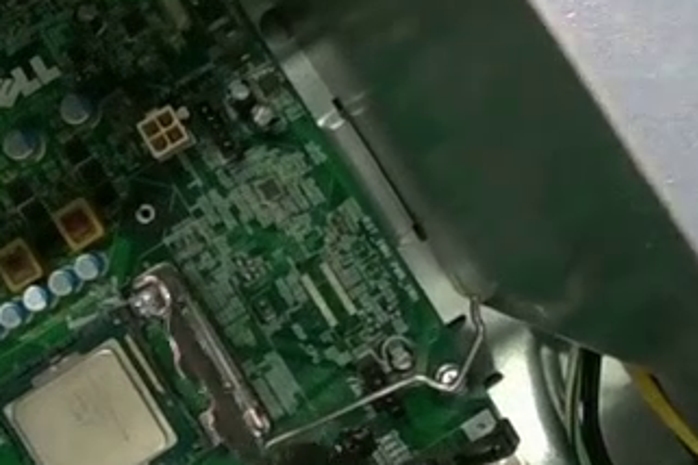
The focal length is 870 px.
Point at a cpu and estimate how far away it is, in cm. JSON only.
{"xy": [94, 424], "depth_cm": 21.1}
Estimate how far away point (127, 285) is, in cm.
21.9
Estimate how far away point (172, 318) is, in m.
0.217
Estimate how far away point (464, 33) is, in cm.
10.8
